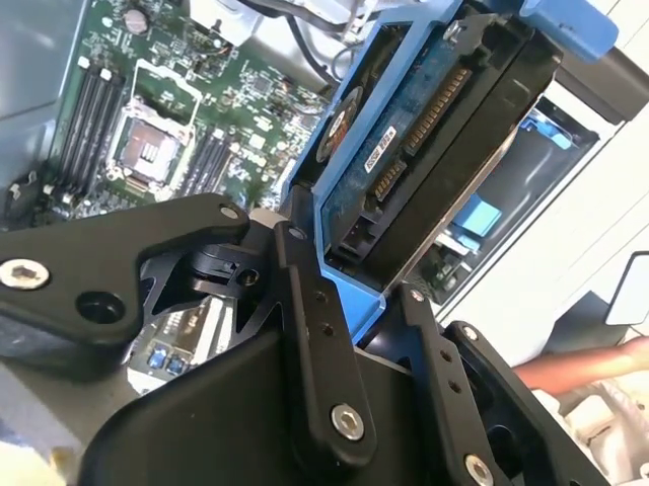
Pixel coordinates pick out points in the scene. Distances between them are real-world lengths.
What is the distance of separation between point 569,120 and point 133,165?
1.346 ft

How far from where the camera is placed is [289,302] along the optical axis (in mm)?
87

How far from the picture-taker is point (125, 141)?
420mm

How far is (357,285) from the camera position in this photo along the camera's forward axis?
11.7 cm

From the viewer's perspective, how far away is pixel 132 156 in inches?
16.85

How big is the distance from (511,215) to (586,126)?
0.088m

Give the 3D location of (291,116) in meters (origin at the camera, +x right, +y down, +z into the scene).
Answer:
(-0.034, -0.131, 0.417)

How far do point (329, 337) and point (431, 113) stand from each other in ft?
0.224

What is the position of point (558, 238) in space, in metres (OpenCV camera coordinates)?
(0.309, -0.006, 0.525)

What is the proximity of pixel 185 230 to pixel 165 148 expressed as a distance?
1.227 ft

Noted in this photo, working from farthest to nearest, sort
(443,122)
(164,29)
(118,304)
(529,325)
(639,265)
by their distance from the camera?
(639,265), (529,325), (164,29), (443,122), (118,304)

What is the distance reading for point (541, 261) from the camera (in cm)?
54.3

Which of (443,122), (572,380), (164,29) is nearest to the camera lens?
(443,122)

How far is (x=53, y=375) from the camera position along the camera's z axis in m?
0.061

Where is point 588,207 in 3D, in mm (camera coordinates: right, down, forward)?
(336, -45, 503)

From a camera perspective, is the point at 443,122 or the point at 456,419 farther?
the point at 443,122

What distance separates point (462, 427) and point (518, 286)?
54.8 centimetres

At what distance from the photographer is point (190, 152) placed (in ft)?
1.405

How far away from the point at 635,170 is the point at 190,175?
52.6cm

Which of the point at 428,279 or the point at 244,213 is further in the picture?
the point at 428,279

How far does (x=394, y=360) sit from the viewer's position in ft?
0.340

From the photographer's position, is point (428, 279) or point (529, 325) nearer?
point (428, 279)

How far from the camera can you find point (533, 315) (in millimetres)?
591
